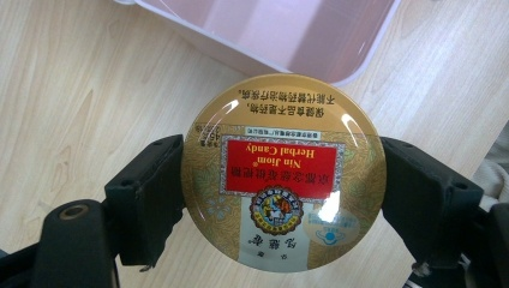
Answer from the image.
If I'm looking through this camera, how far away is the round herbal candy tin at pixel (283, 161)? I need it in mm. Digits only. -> 85
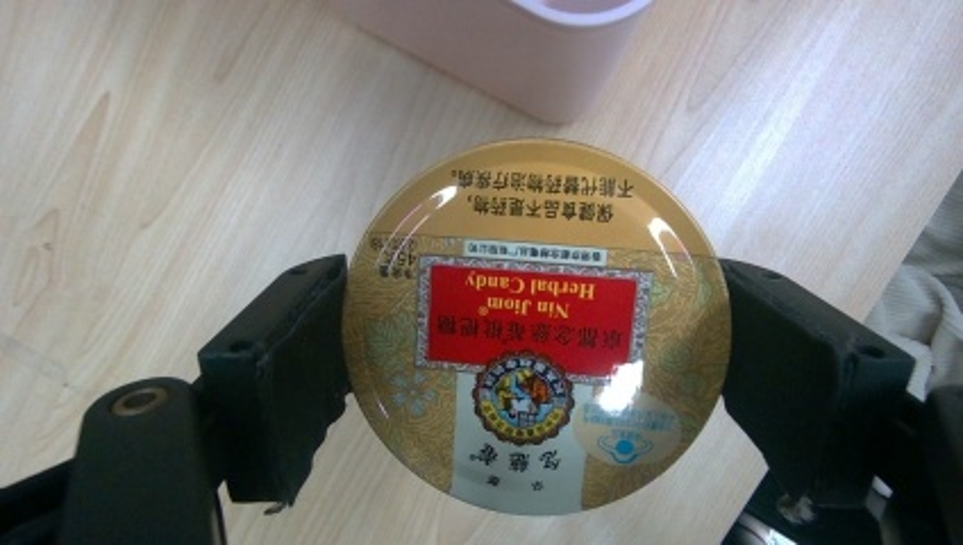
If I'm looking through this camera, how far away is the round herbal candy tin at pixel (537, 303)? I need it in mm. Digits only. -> 85
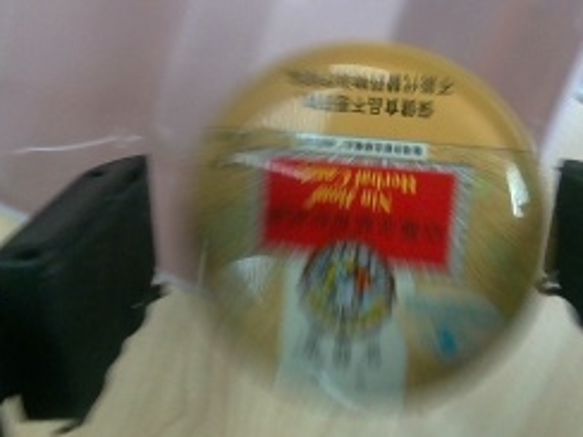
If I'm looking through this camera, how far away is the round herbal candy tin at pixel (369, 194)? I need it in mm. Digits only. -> 90
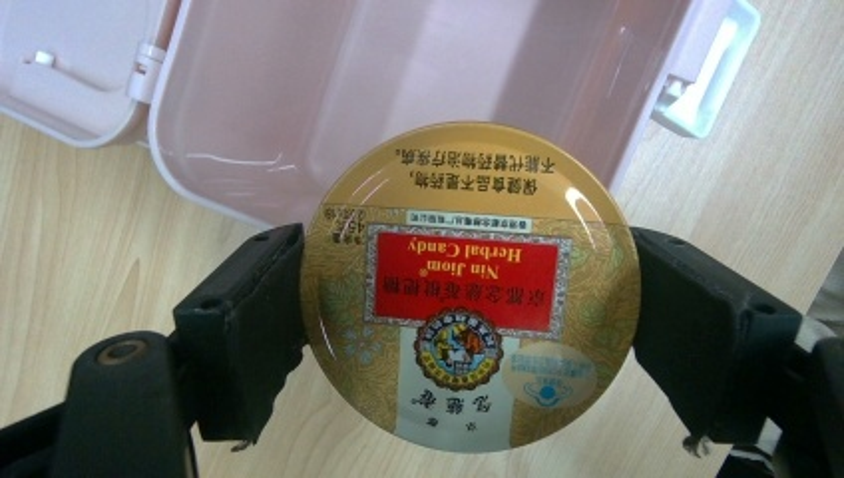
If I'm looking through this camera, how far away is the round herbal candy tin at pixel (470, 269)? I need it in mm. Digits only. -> 84
